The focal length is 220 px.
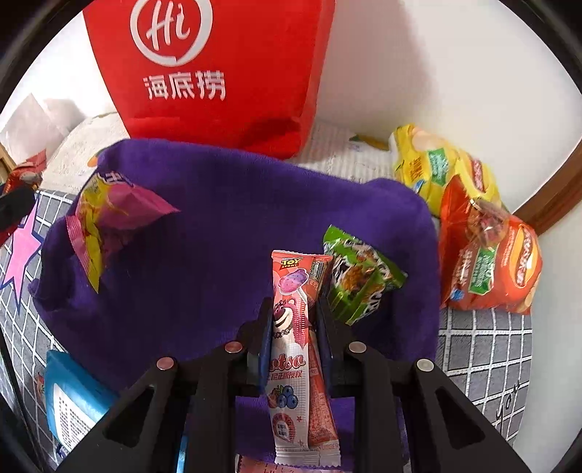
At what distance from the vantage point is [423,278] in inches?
5.67

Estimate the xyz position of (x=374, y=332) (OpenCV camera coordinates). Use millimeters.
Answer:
(59, 64, 152)

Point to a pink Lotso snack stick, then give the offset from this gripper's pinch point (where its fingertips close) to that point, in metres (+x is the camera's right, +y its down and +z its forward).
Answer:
(291, 327), offset (-0.003, -0.001, -0.036)

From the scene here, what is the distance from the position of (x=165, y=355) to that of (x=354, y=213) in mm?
185

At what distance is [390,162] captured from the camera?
0.805ft

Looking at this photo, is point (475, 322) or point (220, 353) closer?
point (220, 353)

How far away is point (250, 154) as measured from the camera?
175 millimetres

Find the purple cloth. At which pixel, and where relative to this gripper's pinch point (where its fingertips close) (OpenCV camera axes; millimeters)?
[218, 226], offset (-65, -54, 48)

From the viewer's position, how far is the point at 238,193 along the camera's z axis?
18.4 centimetres

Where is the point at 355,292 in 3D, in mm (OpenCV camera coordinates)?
(33, 25, 118)

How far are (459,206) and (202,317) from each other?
0.230 m

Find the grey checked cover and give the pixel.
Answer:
(479, 349)

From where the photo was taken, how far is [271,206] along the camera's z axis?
183mm

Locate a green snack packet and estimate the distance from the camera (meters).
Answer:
[359, 280], 0.117 meters

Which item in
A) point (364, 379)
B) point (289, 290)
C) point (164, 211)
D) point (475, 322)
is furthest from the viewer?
point (475, 322)

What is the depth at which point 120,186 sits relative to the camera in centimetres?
11.8

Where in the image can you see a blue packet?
[73,400]

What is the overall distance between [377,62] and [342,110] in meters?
0.085

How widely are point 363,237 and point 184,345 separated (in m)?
0.160

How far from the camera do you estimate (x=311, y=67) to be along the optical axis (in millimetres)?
122

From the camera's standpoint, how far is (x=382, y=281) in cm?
11.2

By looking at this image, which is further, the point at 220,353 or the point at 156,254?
the point at 156,254
